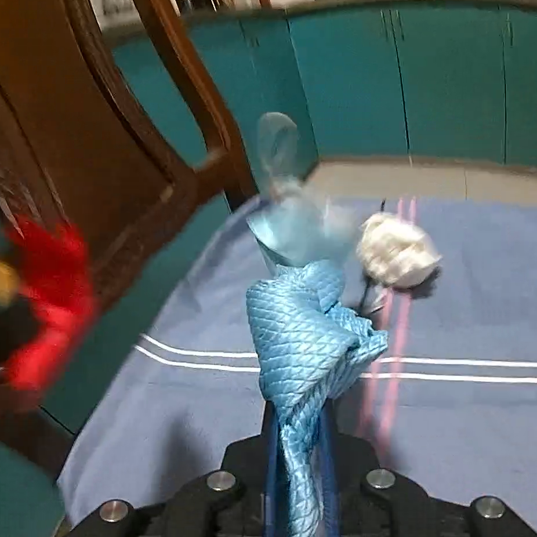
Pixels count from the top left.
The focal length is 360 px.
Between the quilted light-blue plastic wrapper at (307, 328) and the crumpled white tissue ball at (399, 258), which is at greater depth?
crumpled white tissue ball
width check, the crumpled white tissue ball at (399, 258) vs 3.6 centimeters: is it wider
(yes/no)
yes
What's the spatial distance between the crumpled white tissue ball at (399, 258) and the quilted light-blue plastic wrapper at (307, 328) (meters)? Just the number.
0.172
